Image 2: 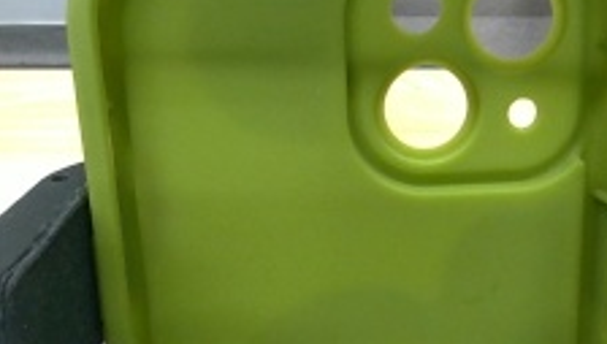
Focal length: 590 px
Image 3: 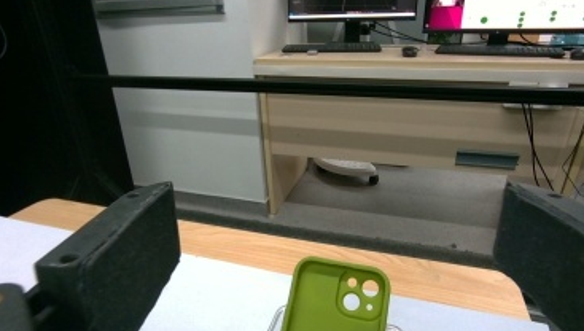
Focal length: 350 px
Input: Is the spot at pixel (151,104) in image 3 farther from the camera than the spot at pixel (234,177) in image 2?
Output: Yes.
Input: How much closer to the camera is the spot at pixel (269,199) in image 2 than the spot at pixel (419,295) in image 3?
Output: 31.1 centimeters.
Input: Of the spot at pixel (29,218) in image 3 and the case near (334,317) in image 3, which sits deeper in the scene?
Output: The spot at pixel (29,218) in image 3.
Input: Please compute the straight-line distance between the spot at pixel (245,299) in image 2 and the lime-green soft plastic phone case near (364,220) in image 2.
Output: 2.1 centimeters.
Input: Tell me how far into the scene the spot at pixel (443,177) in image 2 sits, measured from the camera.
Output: 8.4 centimeters.
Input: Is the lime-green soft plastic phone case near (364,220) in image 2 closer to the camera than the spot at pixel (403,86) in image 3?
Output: Yes.
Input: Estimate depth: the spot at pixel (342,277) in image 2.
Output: 8.6 centimeters.
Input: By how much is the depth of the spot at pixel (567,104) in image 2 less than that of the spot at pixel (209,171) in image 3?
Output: 162.7 centimeters.
